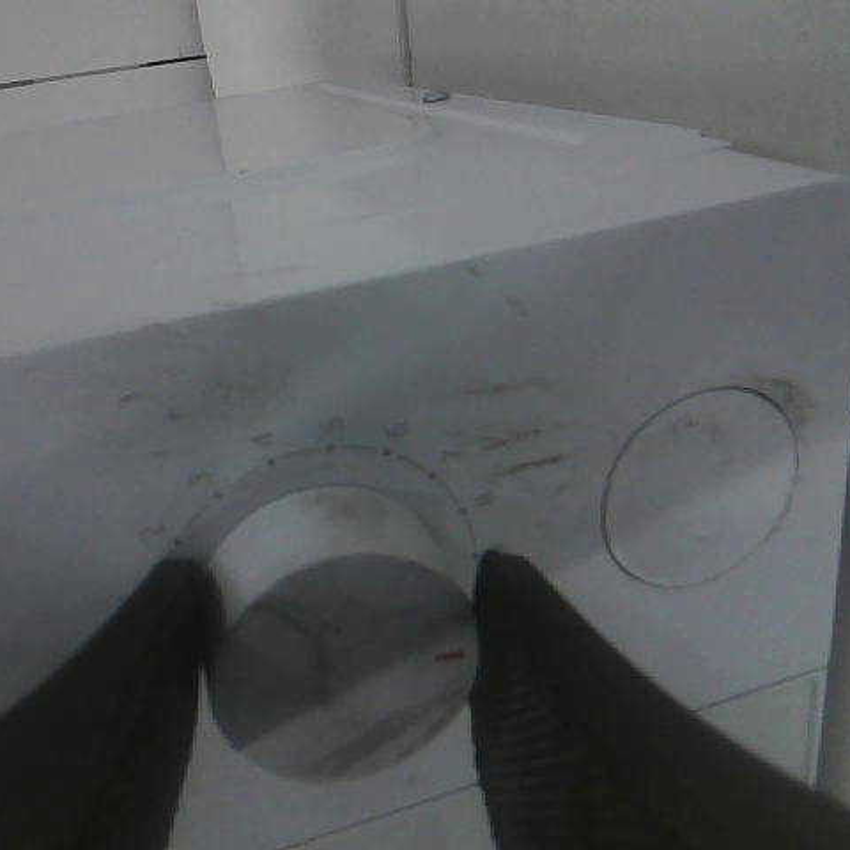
| the round button at <700, 482> separation from fingertips | 0.064 m. |
